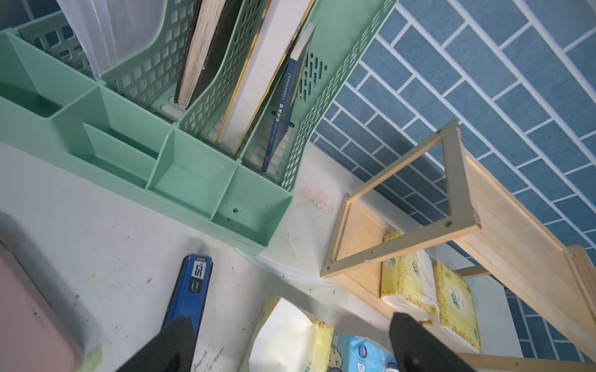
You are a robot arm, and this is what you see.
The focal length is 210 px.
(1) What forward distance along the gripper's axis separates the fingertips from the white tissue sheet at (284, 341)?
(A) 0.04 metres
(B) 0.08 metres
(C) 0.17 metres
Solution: B
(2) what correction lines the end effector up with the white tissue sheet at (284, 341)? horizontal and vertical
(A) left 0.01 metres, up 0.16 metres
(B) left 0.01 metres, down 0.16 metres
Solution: B
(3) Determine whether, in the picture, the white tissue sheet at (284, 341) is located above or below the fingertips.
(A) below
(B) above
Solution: A
